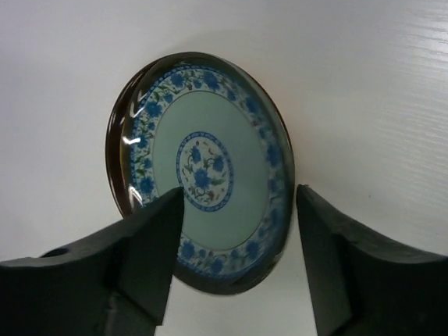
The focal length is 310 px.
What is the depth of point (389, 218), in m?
0.177
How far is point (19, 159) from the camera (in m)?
0.313
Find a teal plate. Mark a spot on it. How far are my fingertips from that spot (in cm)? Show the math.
Where the fingertips would meet: pixel (240, 193), depth ≈ 14.9 cm
Teal plate: pixel (204, 131), depth ≈ 18.5 cm
Forward = object depth - fingertip depth = 18.5 - 14.9 = 3.6 cm
Right of the fingertips ≈ -2.3 cm
Down from the fingertips ≈ -3.2 cm
Total distance = √(forward² + right² + down²) = √(3.6² + (-2.3)² + (-3.2)²) = 5.3 cm
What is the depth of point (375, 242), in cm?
7.9
